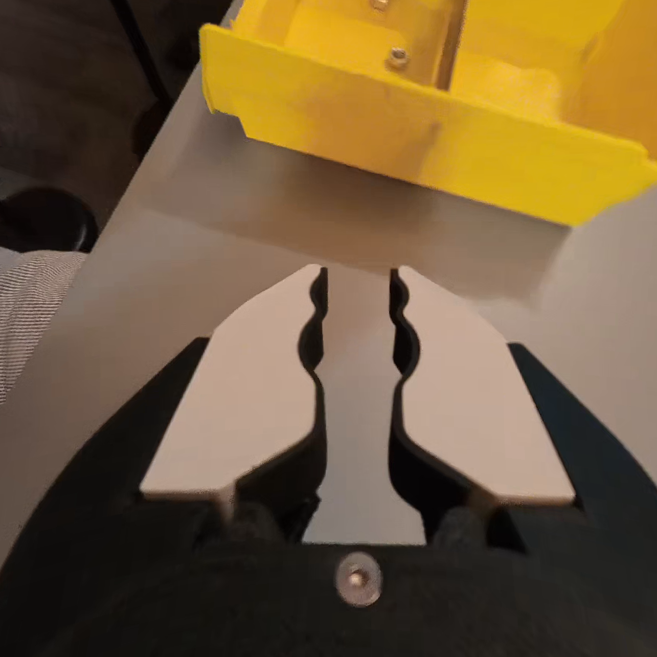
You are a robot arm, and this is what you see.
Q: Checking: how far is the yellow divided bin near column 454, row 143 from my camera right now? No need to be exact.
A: 24 centimeters
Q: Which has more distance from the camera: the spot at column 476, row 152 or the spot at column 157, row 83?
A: The spot at column 157, row 83
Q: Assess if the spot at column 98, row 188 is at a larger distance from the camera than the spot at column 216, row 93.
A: Yes
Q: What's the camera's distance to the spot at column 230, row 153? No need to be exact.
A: 31 centimeters
